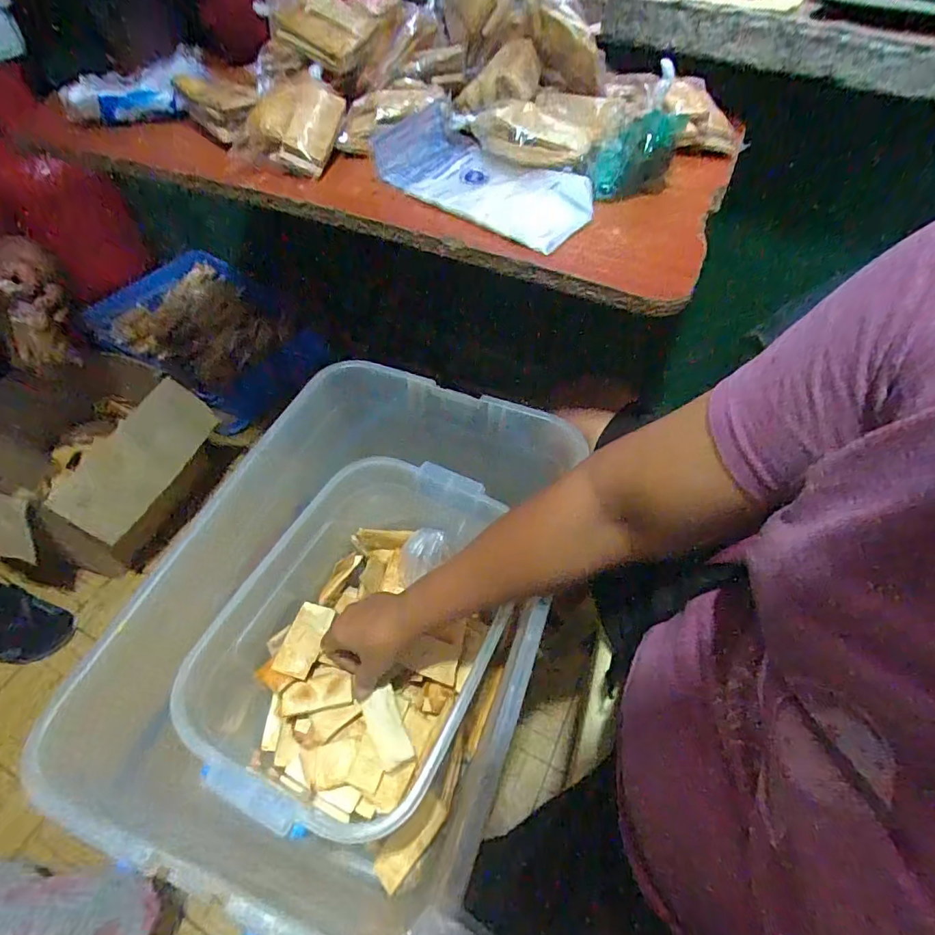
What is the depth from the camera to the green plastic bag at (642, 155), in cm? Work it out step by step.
Opposite edges: (592, 192), (687, 119)
True span across the view ~ 11.5 cm
Apparent span = sqrt((687 - 592)**2 + (192 - 119)**2) = 120 px
Focal length ~ 510 px
Depth = focal length * true span / apparent span = 510 * 11.5 / 120 = 48.9 cm
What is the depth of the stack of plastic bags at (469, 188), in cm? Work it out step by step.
Opposite edges: (384, 128), (580, 229)
True span across the view ~ 20.7 cm
Apparent span = sqrt((580 - 384)**2 + (229 - 128)**2) = 220 px
Depth = focal length * true span / apparent span = 510 * 20.7 / 220 = 48.0 cm
